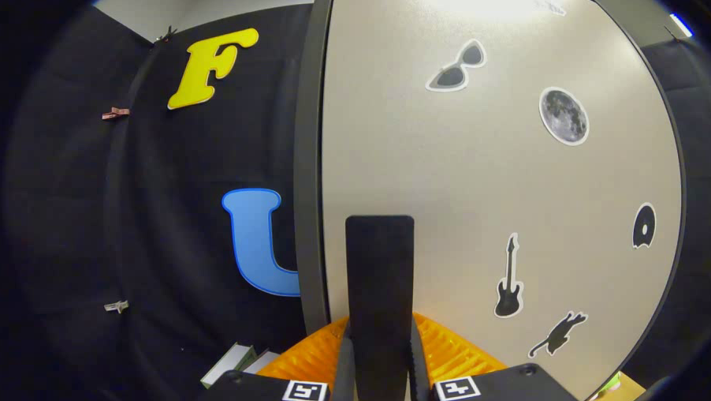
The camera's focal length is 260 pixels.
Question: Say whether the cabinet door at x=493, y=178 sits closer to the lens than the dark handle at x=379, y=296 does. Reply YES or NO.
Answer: NO

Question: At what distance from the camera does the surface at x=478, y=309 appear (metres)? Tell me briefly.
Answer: The camera is separated from the surface at x=478, y=309 by 0.135 metres.

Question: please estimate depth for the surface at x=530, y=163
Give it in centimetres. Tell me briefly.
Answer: The estimated depth of the surface at x=530, y=163 from the camera is 13.3 centimetres.

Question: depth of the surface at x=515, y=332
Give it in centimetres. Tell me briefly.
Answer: The z-distance from the camera to the surface at x=515, y=332 is 13.3 centimetres.

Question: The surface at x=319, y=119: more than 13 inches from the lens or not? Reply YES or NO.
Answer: NO

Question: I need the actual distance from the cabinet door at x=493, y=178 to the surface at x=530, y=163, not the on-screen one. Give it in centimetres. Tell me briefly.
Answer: distance from the cabinet door at x=493, y=178 to the surface at x=530, y=163 is roughly 3.1 centimetres

